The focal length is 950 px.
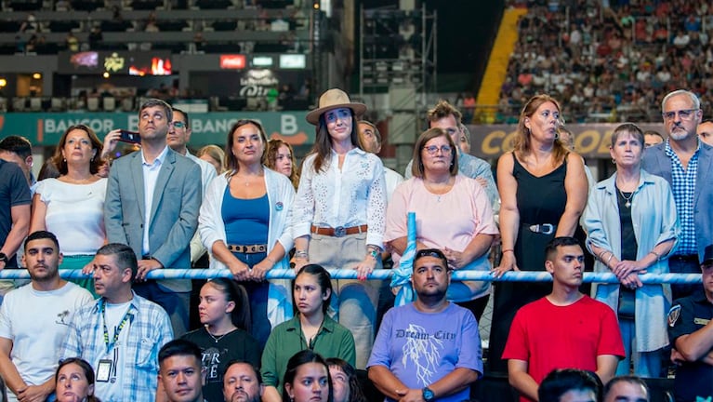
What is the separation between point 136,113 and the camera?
2373 cm

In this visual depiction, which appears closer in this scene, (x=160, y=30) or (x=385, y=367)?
(x=385, y=367)

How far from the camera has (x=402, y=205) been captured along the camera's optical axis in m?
6.16

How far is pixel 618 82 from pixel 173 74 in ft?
42.3

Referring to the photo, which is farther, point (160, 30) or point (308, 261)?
point (160, 30)

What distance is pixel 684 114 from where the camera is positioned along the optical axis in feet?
20.3

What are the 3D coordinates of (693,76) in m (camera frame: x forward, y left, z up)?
(22.98, -8.16, 3.00)

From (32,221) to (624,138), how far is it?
4.04m

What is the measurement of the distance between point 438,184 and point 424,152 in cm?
23

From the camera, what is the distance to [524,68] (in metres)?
24.7

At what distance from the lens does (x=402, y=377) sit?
571 cm

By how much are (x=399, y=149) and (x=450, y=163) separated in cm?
1768

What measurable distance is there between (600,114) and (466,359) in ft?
55.0

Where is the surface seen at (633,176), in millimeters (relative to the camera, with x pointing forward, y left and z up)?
(5969, -1739, 155)

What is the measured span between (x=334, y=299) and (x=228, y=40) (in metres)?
22.4

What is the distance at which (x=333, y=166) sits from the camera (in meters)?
6.32

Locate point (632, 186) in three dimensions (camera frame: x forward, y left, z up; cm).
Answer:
(594, -173, 9)

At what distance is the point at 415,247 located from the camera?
5.90 m

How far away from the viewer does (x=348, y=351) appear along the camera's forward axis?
5824 mm

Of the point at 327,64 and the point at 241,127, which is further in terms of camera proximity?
the point at 327,64

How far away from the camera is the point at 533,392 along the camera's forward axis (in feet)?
17.8
